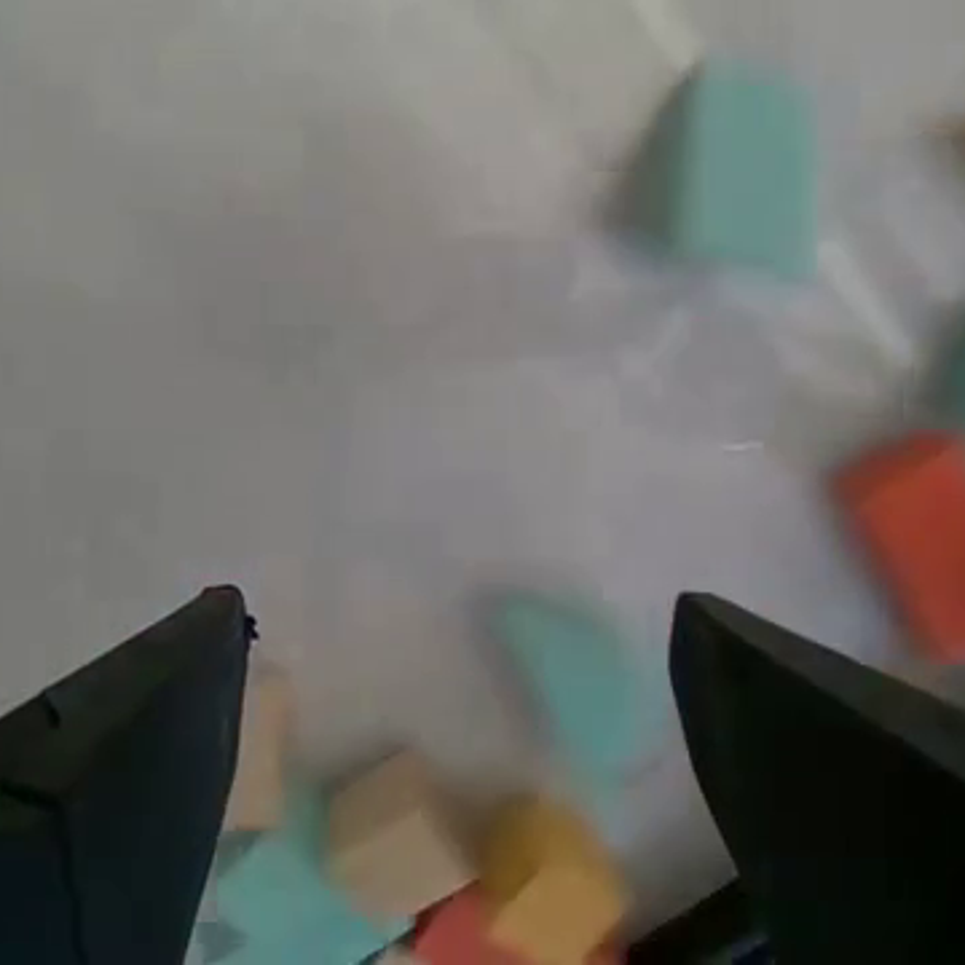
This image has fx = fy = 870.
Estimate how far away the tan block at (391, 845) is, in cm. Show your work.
Physical size ≈ 4.1 cm
Edge pixels: (361, 779), (420, 908)
Size in pixels = √((420 − 361)² + (908 − 779)²) = 142 px
Distance = focal length × physical size / size in pixels = 870 × 4.1 / 142 = 25.1 cm
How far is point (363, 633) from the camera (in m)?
0.251
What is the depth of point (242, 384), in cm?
22.6
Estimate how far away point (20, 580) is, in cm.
24.3
